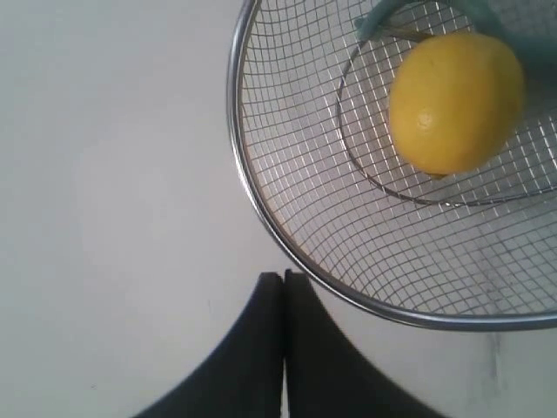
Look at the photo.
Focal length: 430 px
(1) Point [501, 136] or point [184, 194], which one's closer?
Solution: Closer: point [501, 136]
(2) Point [536, 294] is how far from point [184, 194]?
Solution: I get 20.5 centimeters.
(3) Using depth, how far is point [170, 241] from point [179, 256]?
Solution: My estimate is 1.0 centimeters.
(4) distance from camera to point [500, 312]?
Solution: 24.2 centimeters, roughly.
(5) What distance separates point [179, 256] from the camera?
Solution: That's 25.0 centimeters.
(6) Please tell me the depth of point [270, 255] as seen from the camera.
Solution: Point [270, 255] sits about 24.7 centimeters away.
